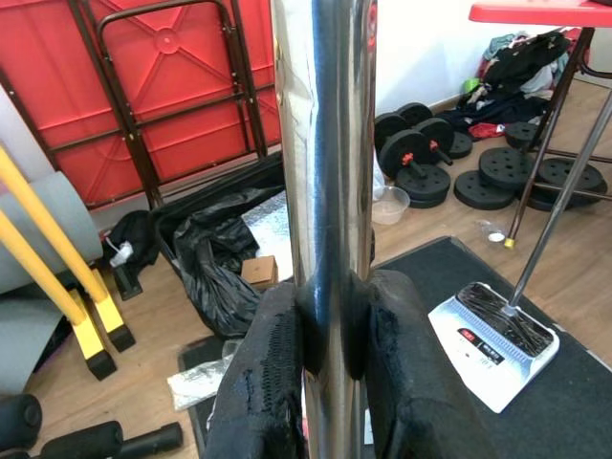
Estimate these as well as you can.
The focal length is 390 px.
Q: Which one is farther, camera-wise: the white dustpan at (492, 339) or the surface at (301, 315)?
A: the white dustpan at (492, 339)
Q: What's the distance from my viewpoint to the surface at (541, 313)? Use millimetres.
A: 1004 mm
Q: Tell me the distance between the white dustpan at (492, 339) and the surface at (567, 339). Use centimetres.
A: 19.2 cm
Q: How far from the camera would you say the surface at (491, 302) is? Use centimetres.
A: 95.4 cm
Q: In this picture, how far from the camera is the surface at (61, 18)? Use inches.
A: 35.4 in
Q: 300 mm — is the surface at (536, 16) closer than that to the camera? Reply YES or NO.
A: NO
